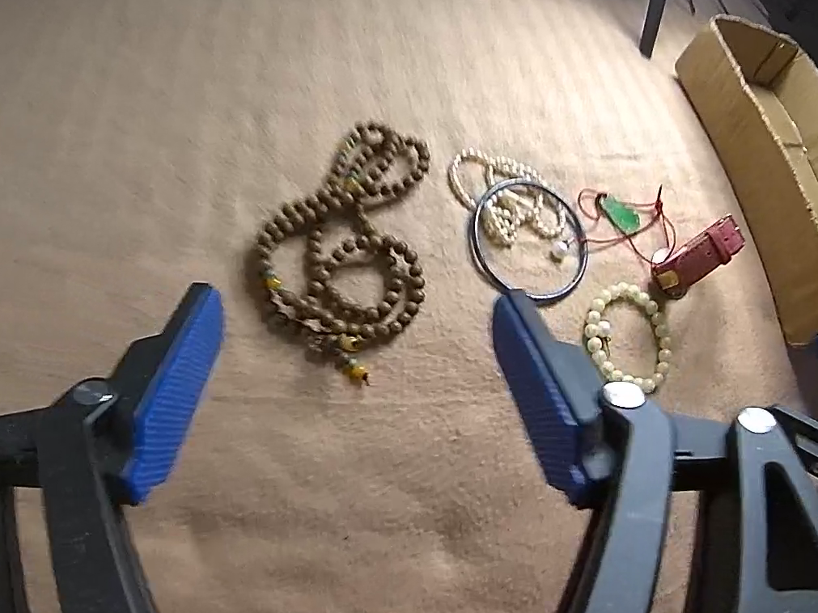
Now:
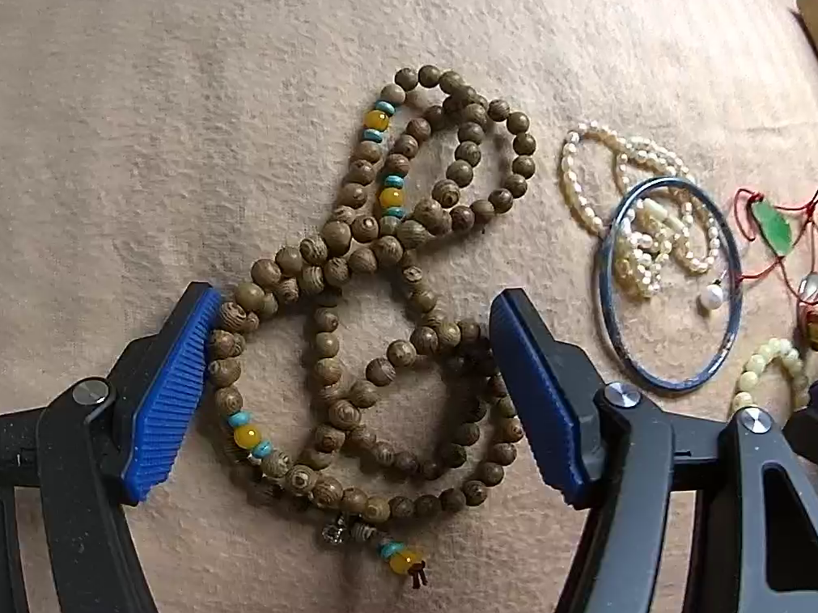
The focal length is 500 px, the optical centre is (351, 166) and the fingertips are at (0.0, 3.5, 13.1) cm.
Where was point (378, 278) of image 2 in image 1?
[345, 218]
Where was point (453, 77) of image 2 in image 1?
[387, 127]
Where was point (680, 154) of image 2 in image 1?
[536, 169]
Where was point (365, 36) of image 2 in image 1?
[341, 107]
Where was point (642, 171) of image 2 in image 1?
[506, 177]
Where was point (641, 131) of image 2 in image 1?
[506, 156]
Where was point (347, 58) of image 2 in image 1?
[331, 118]
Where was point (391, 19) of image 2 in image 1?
[355, 98]
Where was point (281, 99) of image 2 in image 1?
[298, 137]
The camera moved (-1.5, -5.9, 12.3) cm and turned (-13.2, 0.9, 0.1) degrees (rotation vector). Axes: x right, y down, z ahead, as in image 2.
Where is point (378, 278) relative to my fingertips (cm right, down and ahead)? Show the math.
In image 1: (345, 218)
Lens distortion: small
Without the rotation = (345, 218) rotated by (13.2, -0.9, -0.1) degrees = (337, 102)
Shift in y = 102 - 278 = -176 px
Pixels from centre = 102 - 166 = -64 px
Depth = (focal length * move down - pixels from centre * move ahead) / shift = (500 * (-5.9) - (-64) * 12.3) / (-176) = (-2950 - (-787.2)) / (-176) = -2162.8 / (-176) = 12.3 cm
Right of the camera = (x - centre x) * depth / focal length = (378 - 351) * 12.3 / 500 = 0.7 cm
Down from the camera = (y - centre y) * depth / focal length = (278 - 166) * 12.3 / 500 = 2.8 cm
From the fingertips = (right, down, depth) - fingertips = (0.7, 2.8, 12.3) - (0.0, 3.5, 13.1) = (0.7, -0.7, -0.8) cm
Would closing now pinch that exact spot? yes
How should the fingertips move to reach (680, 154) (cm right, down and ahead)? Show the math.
In image 1: (536, 169)
Lens distortion: too large to triangulate
Estimated depth ~ 15.3 cm
Right of the camera ~ 12.0 cm
Down from the camera ~ -0.4 cm
From the fingertips = (right, down, depth) - fingertips = (12.0, -0.4, 15.3) - (0.0, 3.5, 13.1) = (12.0, -3.9, 2.2) cm
Would closing now pinch that exact spot? no
